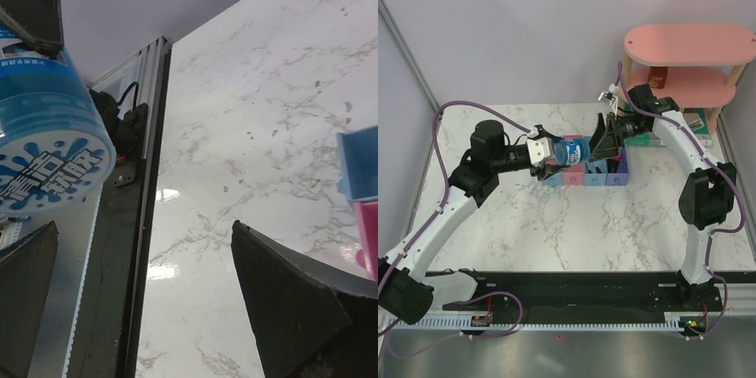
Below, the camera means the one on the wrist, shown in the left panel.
Question: How far is the fingertip position from the tape roll at pixel (23, 126)?
A: 73 mm
B: 34 mm
C: 16 mm
Answer: A

